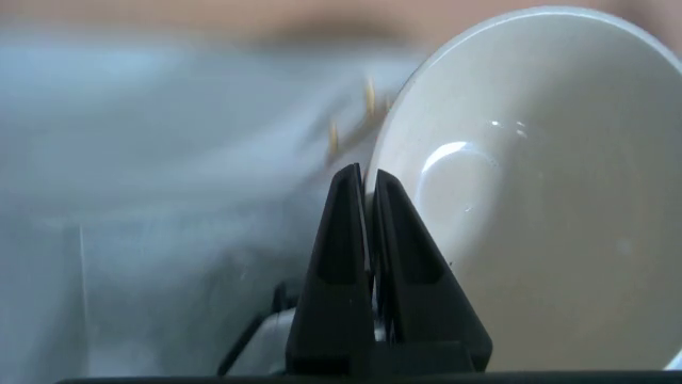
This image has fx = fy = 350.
[request] For the log: distance between the spot at pixel column 58, row 341 and the bowl near column 544, row 192?
A. 151.8 cm
B. 77.7 cm
[reply] B
[request] Determine whether the spot at pixel column 161, row 312 is positioned farther from the camera than the bowl near column 544, row 192.
A. Yes
B. No
[reply] A
[request] Determine the distance from the spot at pixel column 553, row 358 to the spot at pixel column 619, row 232.
A. 3.6 cm
B. 6.3 cm
[reply] B
